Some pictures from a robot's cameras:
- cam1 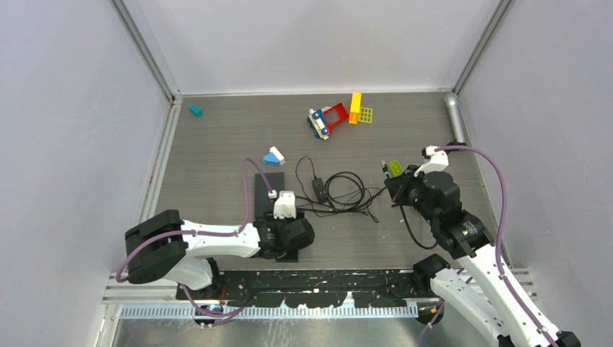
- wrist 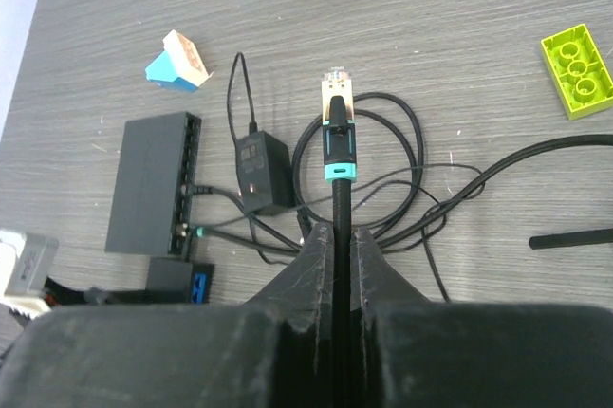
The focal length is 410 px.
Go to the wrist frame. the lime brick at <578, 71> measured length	0.068 metres
